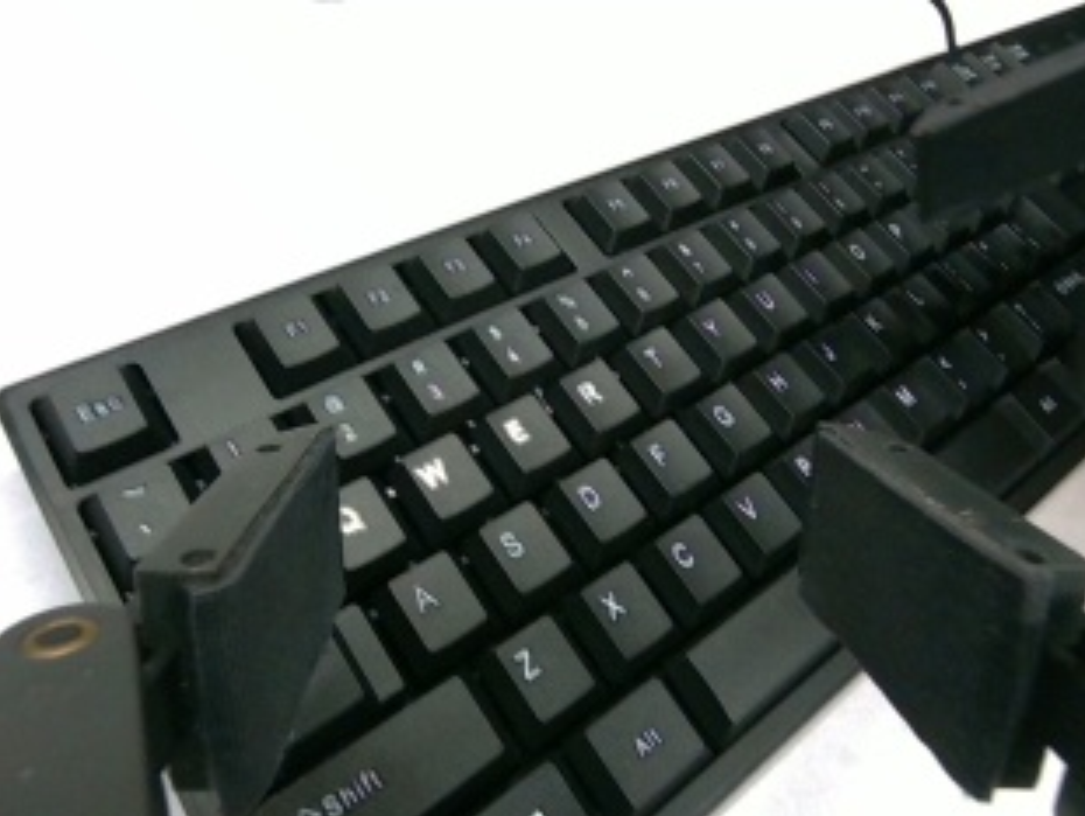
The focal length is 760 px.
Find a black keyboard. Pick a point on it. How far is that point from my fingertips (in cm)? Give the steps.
Where the fingertips would meet: pixel (579, 471), depth: about 11.4 cm
Black keyboard: pixel (579, 362), depth: about 16.5 cm
Forward = object depth - fingertip depth = 16.5 - 11.4 = 5.1 cm
Right of the fingertips: about 0.4 cm
Down from the fingertips: about -2.0 cm
Straight-line distance = sqrt(forward^2 + right^2 + down^2) = sqrt(5.1^2 + 0.4^2 + (-2.0)^2) = 5.5 cm
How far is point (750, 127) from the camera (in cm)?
22.2
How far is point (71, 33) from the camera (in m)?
0.209
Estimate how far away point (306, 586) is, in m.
0.088
